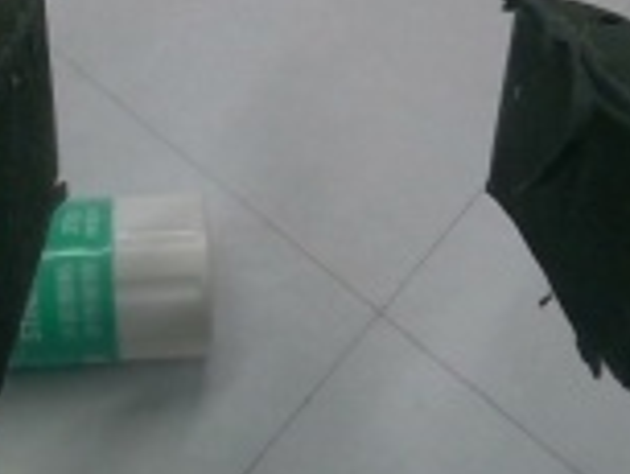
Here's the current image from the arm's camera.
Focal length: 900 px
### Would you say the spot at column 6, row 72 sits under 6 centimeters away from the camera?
no

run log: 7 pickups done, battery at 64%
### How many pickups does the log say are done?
The log says 7 pickups are done.

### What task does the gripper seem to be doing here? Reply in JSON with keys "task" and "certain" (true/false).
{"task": "possibly approaching or picking up the white and green container", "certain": false}

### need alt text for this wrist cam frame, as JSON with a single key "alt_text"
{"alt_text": "Blurry view of a white and green cylindrical container on a pale tiled surface, between two dark gripper fingers"}

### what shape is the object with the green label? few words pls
Cylinder lying on its side

